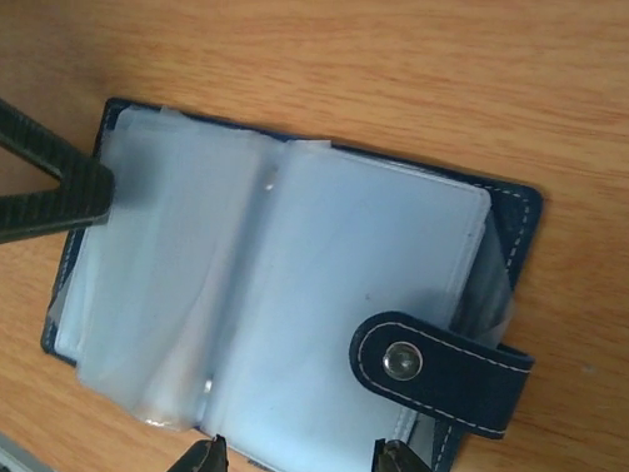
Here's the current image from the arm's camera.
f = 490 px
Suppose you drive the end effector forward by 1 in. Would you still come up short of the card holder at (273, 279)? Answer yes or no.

Yes

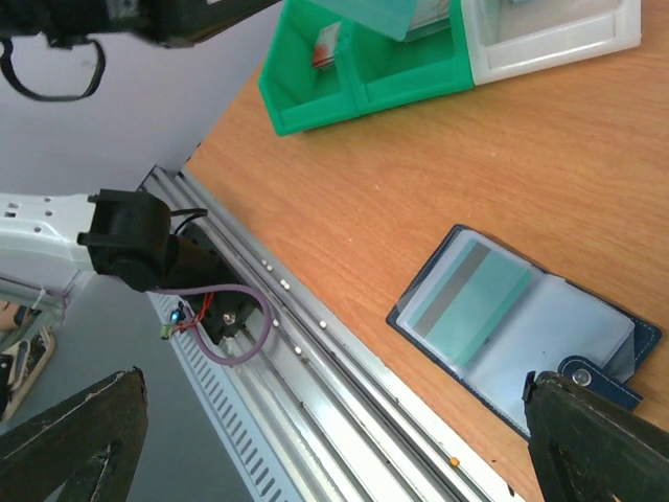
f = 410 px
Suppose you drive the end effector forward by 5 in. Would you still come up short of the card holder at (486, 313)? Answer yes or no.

Yes

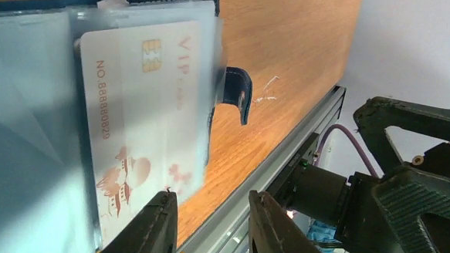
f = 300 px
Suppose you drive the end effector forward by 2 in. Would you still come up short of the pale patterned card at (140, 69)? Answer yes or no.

No

